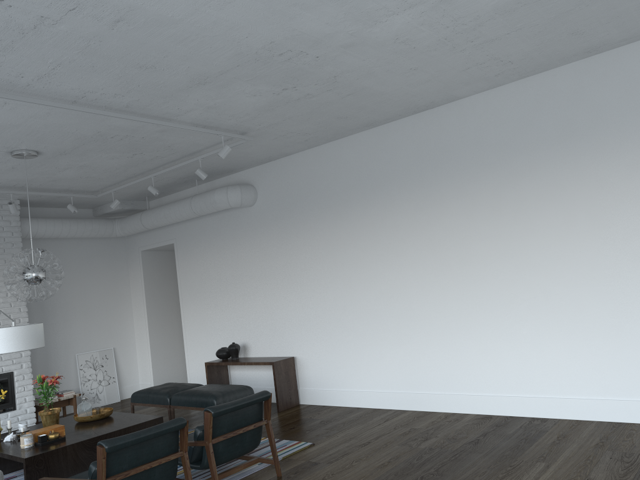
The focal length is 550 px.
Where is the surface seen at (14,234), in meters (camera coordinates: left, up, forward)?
(4.27, 0.07, 7.74)

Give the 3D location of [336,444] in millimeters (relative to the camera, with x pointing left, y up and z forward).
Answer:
(-155, -1917, 5190)

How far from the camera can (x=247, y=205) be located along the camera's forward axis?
25.1 ft

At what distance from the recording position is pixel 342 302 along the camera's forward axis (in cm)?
674

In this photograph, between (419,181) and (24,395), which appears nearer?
(419,181)

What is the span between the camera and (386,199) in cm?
632

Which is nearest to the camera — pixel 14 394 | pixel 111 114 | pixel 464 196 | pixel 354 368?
pixel 111 114

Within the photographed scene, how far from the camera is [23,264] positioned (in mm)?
5449

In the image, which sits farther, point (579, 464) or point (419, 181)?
point (419, 181)

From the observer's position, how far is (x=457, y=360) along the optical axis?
5.80 m

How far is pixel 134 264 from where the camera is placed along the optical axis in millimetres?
9591

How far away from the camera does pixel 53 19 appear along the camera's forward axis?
324 cm

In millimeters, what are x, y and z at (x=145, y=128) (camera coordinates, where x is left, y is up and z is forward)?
(1712, 1094, 5433)

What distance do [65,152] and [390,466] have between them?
4511 mm

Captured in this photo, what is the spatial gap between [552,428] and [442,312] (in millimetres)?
1538

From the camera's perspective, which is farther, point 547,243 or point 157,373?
point 157,373

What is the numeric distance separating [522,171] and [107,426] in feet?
15.3

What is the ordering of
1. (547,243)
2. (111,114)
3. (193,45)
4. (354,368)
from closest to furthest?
(193,45) → (111,114) → (547,243) → (354,368)

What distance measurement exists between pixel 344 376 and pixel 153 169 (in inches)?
140

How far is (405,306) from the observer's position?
618 centimetres

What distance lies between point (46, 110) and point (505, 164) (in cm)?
421

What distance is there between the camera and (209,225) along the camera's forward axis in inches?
327

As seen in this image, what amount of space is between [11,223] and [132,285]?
7.81 feet
